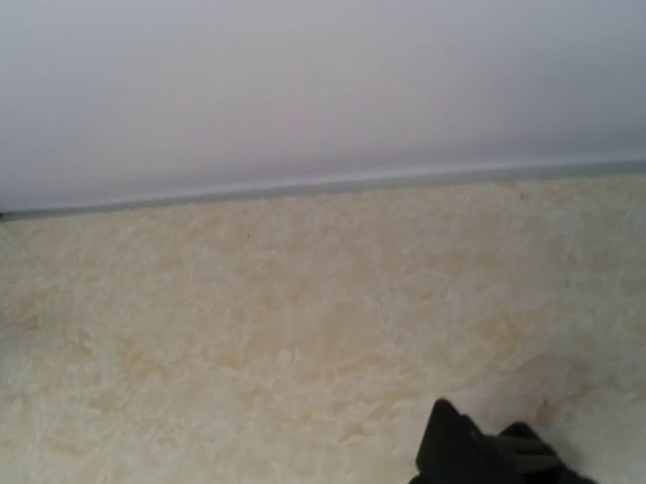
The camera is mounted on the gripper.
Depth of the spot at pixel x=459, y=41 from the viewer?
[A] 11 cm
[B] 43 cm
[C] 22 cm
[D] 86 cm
[B]
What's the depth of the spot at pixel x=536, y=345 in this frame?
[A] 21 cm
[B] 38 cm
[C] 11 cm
[B]
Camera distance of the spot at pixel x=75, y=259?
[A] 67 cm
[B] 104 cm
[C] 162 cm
[A]
